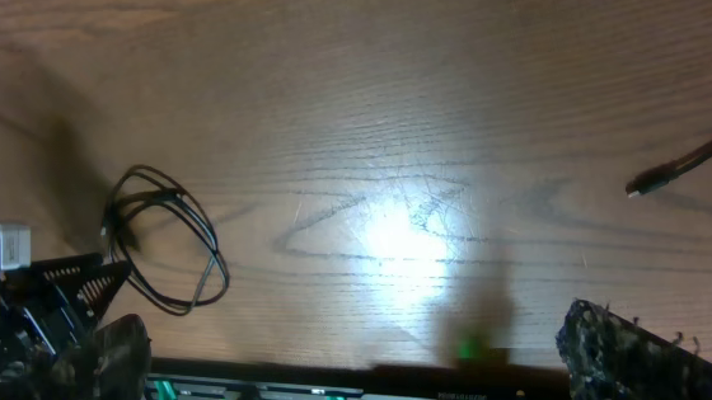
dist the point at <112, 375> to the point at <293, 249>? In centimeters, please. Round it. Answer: 32
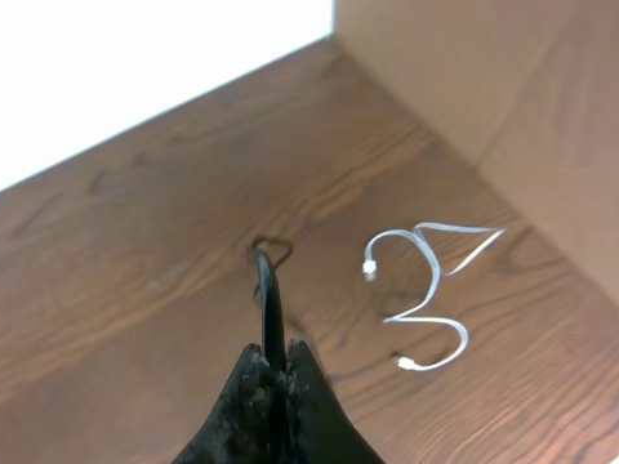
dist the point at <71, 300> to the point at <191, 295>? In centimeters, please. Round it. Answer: 18
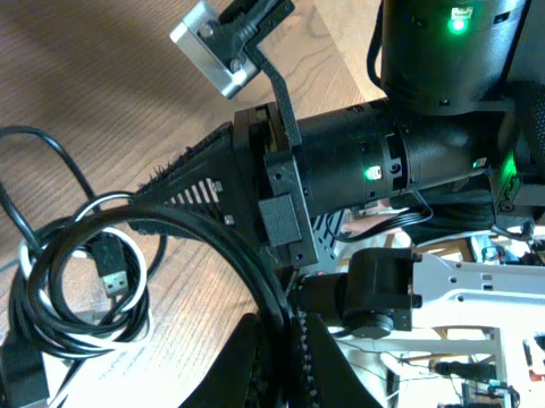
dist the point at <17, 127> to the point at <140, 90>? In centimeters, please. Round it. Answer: 13
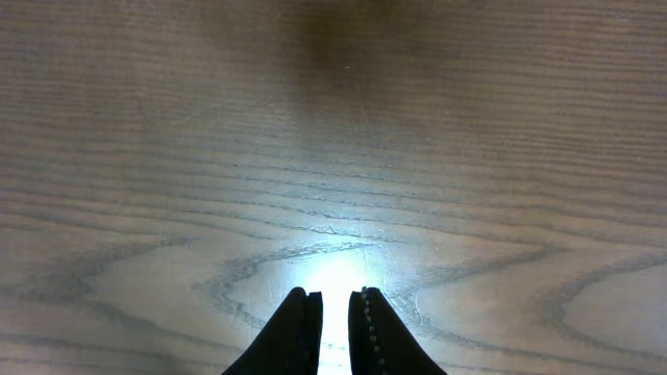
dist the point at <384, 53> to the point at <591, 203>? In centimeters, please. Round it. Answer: 15
